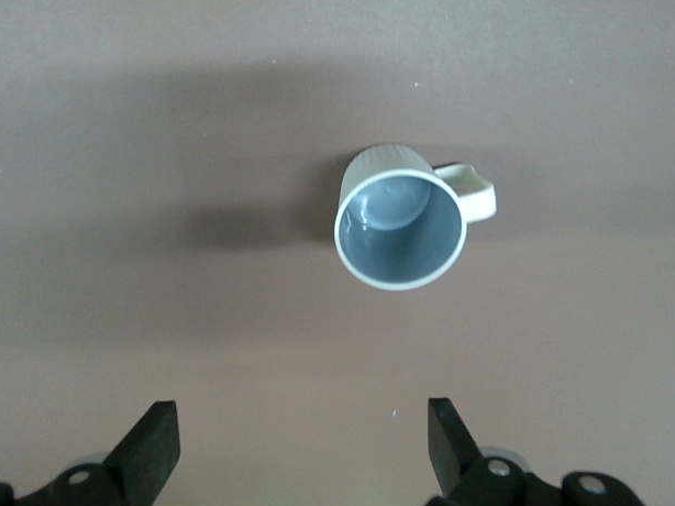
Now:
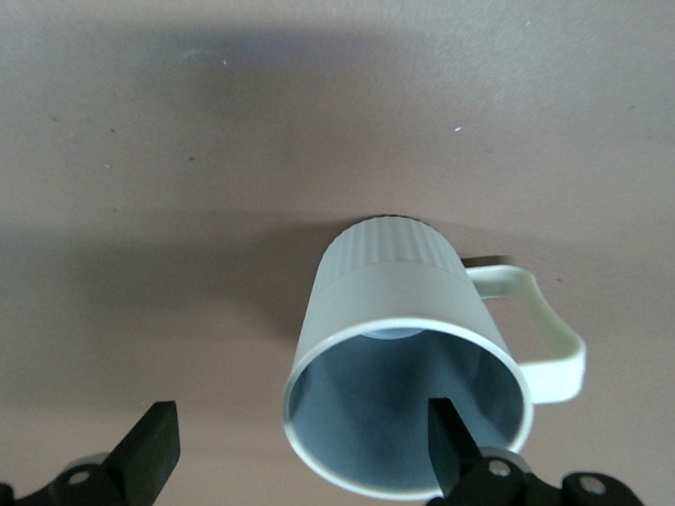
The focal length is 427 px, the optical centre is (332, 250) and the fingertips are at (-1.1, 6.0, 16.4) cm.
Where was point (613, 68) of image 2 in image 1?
[502, 36]
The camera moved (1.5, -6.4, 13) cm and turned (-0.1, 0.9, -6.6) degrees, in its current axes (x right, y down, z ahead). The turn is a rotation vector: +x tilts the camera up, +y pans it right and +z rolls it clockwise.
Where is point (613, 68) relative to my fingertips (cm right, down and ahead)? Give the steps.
Match in image 1: (502, 36)
Lens distortion: small
With the camera's turn undone = (502, 36) rotated by (0.1, -0.9, 6.6) degrees = (518, 57)
Shift in x = 518 - 613 = -95 px
Pixels from centre = 518 - 332 = 186 px
Depth = (focal length · move right - pixels from centre · move ahead) / shift = (427 · 1.5 - 186 · 13) / (-95) = (640.5 - 2418) / (-95) = -1777.5 / (-95) = 18.7 cm
Right of the camera ≈ 12.5 cm
Down from the camera ≈ -8.1 cm
From the fingertips = (right, down, depth) - fingertips = (12.5, -8.1, 18.7) - (-1.1, 6.0, 16.4) = (13.6, -14.1, 2.3) cm
Between the fingers? no
